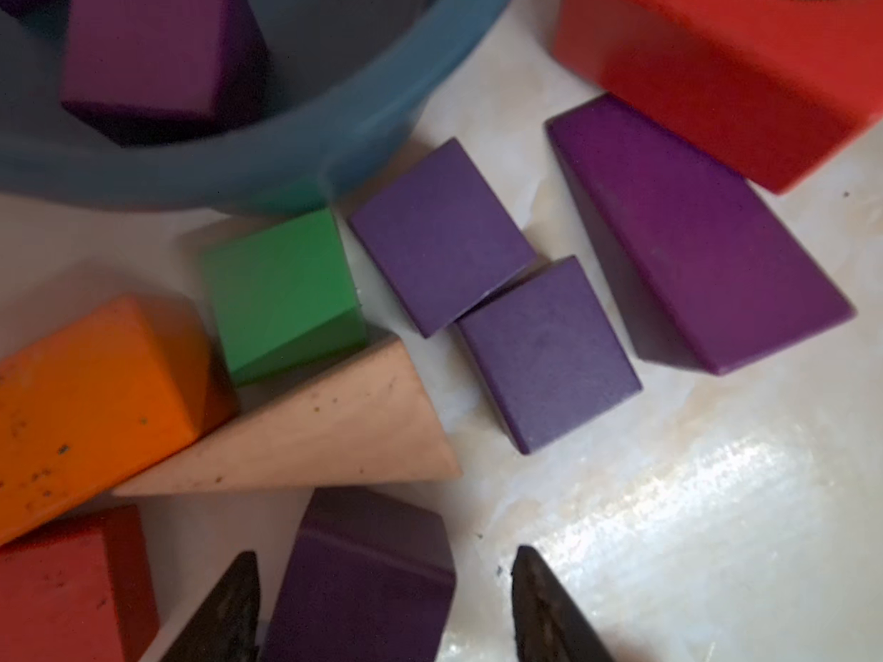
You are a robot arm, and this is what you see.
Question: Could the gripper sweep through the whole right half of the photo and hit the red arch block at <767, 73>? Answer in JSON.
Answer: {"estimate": "yes"}

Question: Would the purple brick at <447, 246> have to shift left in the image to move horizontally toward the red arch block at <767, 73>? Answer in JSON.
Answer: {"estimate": "no"}

